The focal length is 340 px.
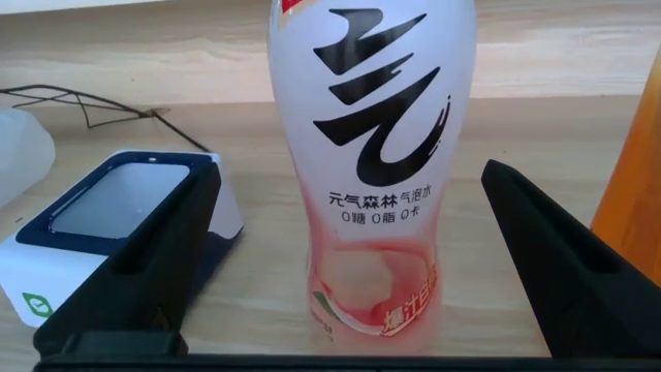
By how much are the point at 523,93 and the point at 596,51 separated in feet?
0.245

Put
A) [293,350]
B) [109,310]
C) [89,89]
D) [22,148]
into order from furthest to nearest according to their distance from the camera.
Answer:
[89,89]
[22,148]
[293,350]
[109,310]

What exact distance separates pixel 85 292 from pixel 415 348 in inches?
5.21

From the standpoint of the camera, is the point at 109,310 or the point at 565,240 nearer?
the point at 109,310

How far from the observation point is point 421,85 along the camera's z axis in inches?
3.41

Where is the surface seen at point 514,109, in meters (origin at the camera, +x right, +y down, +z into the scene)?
(0.191, -0.079, 0.349)

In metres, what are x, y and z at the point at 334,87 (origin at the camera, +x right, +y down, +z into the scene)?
(0.001, -0.025, 0.087)

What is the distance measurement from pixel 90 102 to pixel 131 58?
0.119m

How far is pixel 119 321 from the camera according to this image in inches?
2.42

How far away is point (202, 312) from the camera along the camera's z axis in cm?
19.2

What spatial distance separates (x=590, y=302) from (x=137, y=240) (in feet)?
0.335

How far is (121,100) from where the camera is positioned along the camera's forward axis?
53.6 centimetres

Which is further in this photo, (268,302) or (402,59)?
(268,302)

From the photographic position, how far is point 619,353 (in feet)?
0.212

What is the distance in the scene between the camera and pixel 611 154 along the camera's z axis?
0.876 ft

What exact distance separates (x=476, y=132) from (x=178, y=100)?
1.405ft

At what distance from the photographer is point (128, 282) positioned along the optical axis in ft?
0.229

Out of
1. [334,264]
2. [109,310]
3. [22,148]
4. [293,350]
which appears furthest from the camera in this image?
[22,148]

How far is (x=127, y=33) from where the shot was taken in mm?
464

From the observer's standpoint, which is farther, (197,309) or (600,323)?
(197,309)

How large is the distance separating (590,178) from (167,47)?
50.5 centimetres

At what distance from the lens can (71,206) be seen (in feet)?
0.620

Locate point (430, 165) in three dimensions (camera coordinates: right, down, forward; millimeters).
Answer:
(30, -6, 102)
